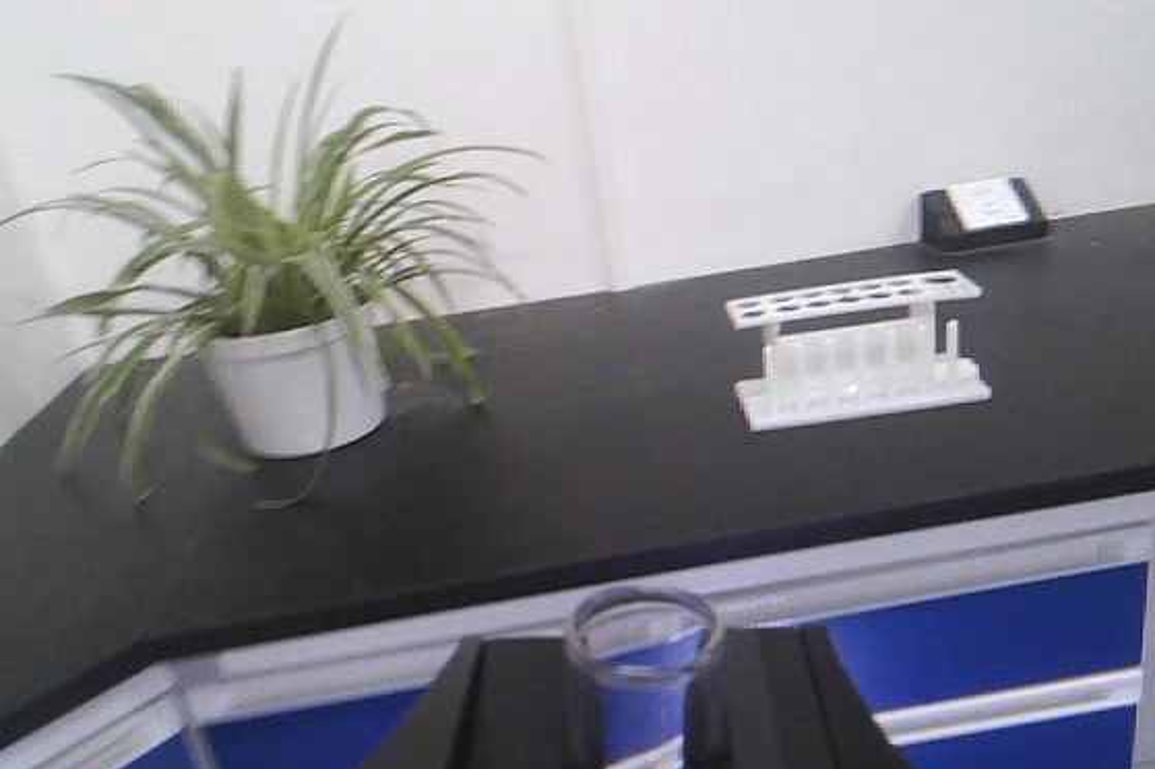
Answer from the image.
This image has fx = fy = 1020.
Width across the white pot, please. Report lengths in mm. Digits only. 146
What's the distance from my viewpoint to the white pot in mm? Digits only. 942
